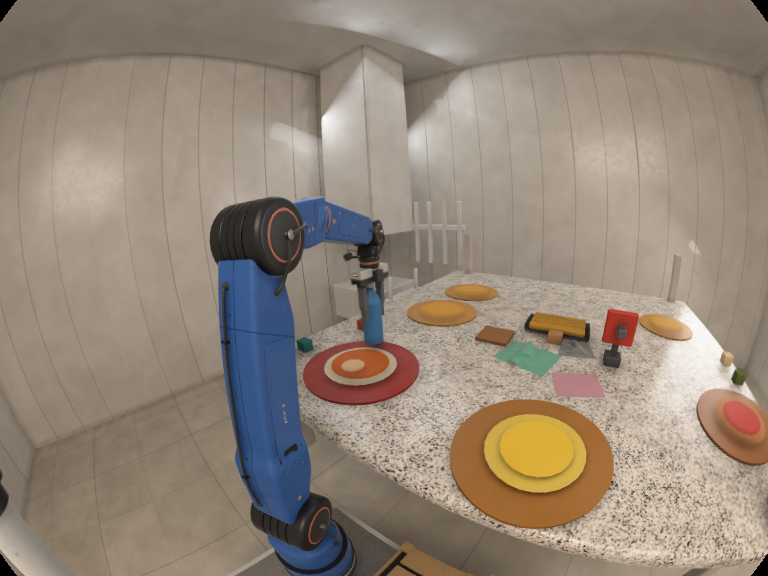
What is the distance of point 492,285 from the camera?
63.86 inches

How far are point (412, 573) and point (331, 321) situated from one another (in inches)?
104.03

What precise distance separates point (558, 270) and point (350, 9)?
270.0 cm

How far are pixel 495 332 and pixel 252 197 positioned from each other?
2088 mm

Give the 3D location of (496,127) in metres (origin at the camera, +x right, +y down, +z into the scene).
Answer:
(1.060, -1.512, 2.207)

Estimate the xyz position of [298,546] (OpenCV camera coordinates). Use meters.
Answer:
(-0.167, 0.506, 0.367)

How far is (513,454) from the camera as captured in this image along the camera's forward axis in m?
0.44

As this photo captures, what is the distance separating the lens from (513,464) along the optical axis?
0.41 m

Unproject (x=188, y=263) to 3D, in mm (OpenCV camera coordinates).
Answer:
(-1467, -184, 1754)

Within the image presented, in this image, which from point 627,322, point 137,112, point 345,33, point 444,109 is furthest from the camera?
point 444,109

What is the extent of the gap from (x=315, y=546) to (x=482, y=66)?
3384 mm

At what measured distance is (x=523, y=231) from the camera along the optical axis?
2.34 metres

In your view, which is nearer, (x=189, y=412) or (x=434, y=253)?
(x=189, y=412)

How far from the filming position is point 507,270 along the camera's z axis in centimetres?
254.0

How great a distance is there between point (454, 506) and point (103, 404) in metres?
2.41

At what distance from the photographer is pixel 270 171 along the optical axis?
85.42 inches

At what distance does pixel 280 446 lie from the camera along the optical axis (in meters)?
0.39

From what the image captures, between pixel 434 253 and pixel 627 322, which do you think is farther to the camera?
pixel 434 253

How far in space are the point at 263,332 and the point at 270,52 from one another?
2.54m

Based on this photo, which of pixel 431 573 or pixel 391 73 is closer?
pixel 431 573

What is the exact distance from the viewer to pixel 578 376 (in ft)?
2.17

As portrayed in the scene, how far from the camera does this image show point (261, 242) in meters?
0.34

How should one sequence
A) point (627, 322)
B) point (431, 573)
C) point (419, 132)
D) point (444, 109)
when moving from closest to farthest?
point (431, 573) < point (627, 322) < point (444, 109) < point (419, 132)
